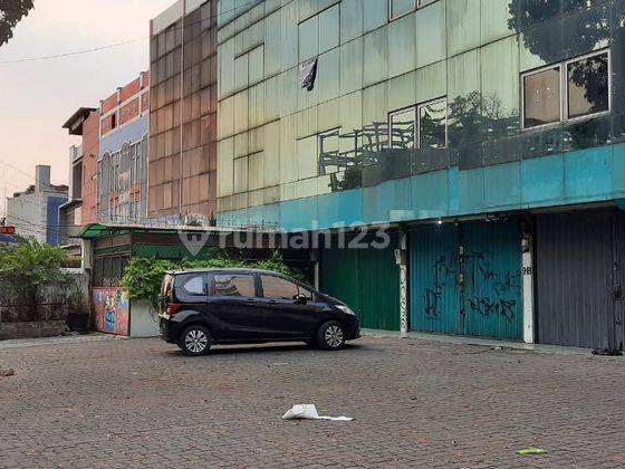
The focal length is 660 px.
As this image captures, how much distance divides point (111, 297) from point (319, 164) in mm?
7947

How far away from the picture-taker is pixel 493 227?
1668 cm

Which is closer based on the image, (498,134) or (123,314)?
(498,134)

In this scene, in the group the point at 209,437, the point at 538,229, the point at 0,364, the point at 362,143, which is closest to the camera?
the point at 209,437

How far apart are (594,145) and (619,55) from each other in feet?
5.71

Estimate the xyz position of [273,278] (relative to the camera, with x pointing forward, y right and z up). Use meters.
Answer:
(14.20, -0.83, -0.95)

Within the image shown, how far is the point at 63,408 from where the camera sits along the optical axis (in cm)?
827

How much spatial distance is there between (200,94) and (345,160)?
496 inches

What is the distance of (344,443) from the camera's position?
6.39m

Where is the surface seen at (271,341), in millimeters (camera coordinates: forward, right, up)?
(14077, -874, -2278)

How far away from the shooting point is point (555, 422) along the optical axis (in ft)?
24.2

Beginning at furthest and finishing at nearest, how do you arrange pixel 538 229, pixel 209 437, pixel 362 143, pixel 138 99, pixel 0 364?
pixel 138 99 → pixel 362 143 → pixel 538 229 → pixel 0 364 → pixel 209 437

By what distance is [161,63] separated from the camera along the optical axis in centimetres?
3474

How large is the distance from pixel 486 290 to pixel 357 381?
752 cm

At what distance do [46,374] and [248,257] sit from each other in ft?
35.1

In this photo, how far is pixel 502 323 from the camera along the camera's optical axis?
1631 cm

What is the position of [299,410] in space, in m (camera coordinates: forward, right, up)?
(7.58, -0.15, -2.02)

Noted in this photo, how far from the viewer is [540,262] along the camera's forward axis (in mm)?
15450

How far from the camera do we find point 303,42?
22.5m

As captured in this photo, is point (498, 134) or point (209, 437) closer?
point (209, 437)

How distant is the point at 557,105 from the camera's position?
14.2 metres

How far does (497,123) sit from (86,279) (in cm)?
1455
